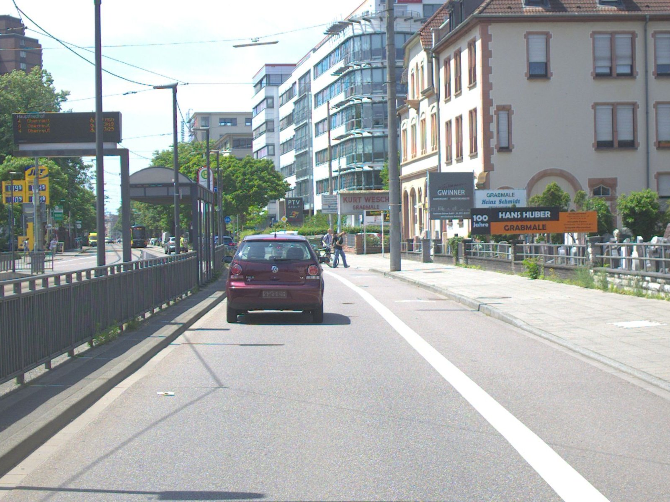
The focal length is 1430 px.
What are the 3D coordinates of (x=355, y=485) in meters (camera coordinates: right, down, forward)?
(0.12, 1.36, 8.39)

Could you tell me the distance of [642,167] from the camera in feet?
222

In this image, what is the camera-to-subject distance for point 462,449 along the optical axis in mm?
9780

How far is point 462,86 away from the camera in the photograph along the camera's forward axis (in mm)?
76250

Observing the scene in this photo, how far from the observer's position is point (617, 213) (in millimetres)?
55146

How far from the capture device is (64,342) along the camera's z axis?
48.4 feet

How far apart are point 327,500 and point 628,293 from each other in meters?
22.7

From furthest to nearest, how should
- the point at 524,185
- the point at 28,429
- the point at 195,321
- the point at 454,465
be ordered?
the point at 524,185
the point at 195,321
the point at 28,429
the point at 454,465

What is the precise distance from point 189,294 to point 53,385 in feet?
52.7

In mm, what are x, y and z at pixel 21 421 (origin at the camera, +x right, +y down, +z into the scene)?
(-2240, 1214, 10232)

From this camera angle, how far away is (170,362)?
52.8 ft

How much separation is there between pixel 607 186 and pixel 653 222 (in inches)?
493

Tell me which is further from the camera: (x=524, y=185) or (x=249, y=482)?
(x=524, y=185)

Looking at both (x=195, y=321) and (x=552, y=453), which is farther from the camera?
(x=195, y=321)

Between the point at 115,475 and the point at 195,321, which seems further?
the point at 195,321

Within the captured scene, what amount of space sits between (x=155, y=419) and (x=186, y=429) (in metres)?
0.56

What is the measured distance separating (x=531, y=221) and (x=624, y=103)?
51.8 feet

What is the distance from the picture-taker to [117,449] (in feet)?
31.4

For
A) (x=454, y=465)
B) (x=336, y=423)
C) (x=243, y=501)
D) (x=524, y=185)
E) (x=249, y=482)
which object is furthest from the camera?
(x=524, y=185)

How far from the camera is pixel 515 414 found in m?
11.6

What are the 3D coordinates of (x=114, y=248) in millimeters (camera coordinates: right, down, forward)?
(-2968, -32, 19259)

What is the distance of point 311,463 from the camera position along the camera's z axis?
357 inches

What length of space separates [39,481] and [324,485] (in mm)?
1649
